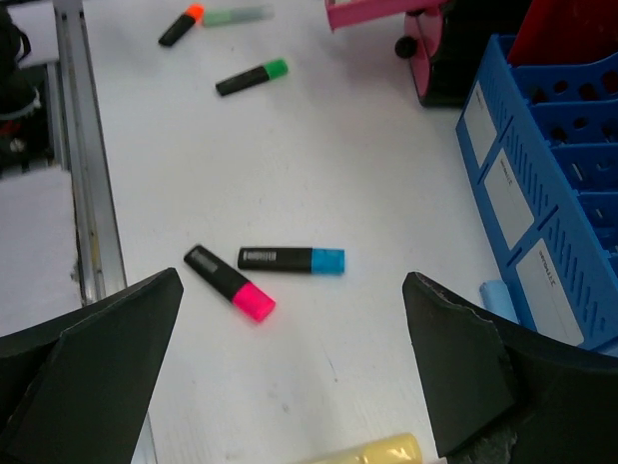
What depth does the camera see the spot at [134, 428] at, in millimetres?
112

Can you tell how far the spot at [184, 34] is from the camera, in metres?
0.625

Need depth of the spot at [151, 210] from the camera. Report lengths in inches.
17.0

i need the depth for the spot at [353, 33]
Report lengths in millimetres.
628

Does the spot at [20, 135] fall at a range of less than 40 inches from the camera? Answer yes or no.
yes

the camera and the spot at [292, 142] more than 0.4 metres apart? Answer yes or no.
yes

